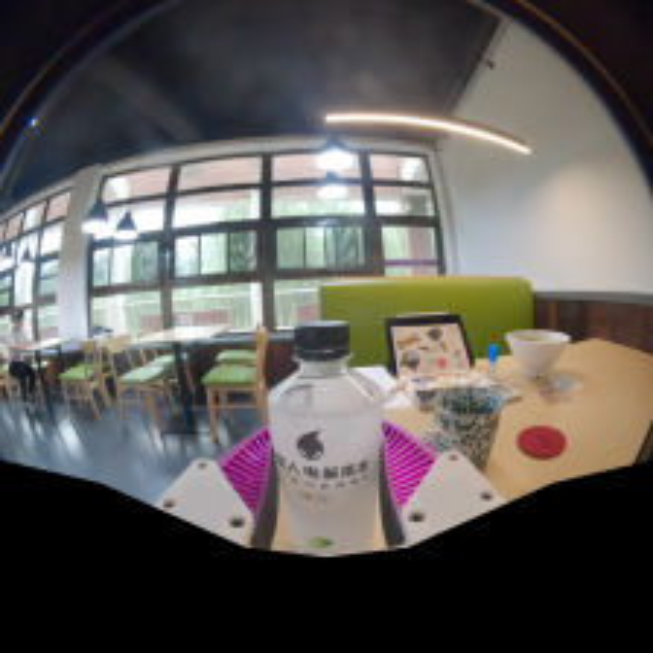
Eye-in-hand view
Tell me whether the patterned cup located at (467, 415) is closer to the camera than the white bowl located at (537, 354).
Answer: yes
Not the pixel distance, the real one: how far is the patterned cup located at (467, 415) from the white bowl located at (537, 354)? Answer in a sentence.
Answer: It comes to 40 cm.
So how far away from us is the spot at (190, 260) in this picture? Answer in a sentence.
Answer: I'd say 284 cm.
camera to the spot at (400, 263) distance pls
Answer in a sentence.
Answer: It's roughly 313 cm from the lens.
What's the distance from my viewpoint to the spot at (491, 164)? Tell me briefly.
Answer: Maybe 159 cm.
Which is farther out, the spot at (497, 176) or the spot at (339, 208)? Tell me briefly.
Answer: Probably the spot at (339, 208).
